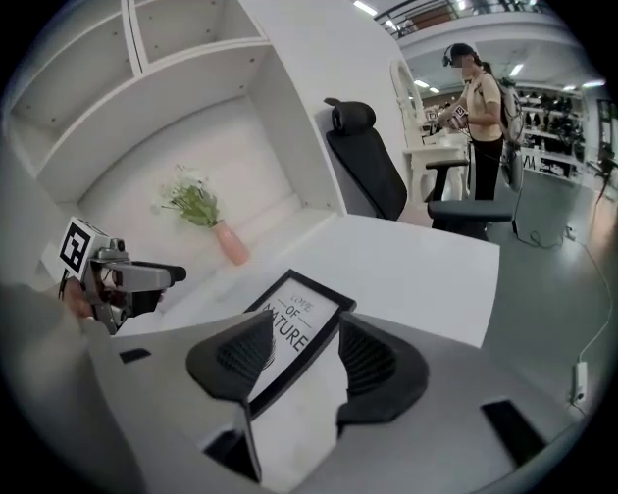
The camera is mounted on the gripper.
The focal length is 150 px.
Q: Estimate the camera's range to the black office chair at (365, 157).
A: 55.9 cm
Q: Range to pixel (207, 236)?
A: 45.0 cm
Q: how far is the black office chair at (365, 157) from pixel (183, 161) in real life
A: 68.0 cm
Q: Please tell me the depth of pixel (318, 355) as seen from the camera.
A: 15.9 cm
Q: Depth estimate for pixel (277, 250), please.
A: 38.6 cm
